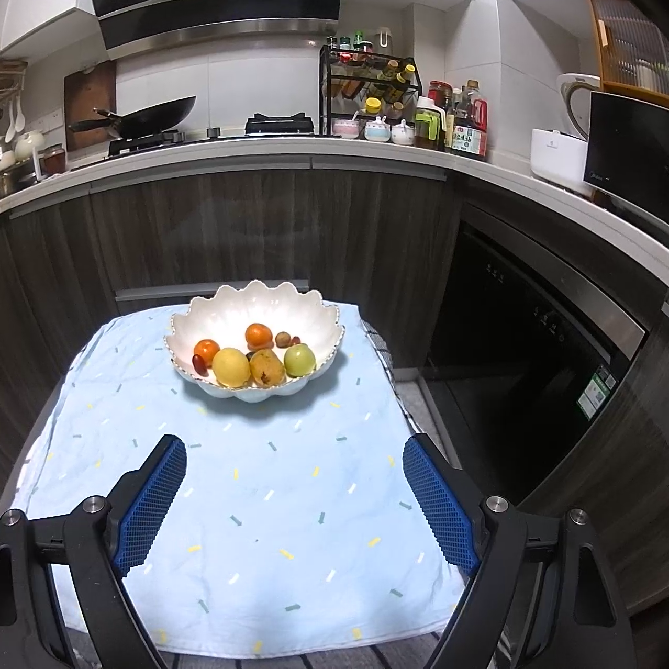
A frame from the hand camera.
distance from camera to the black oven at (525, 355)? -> about 0.526 m
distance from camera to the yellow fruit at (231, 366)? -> about 0.455 m
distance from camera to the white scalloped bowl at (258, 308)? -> about 0.614 m
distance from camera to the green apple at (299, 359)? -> about 0.479 m
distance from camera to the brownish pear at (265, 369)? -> about 0.463 m
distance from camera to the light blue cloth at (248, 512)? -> about 0.331 m
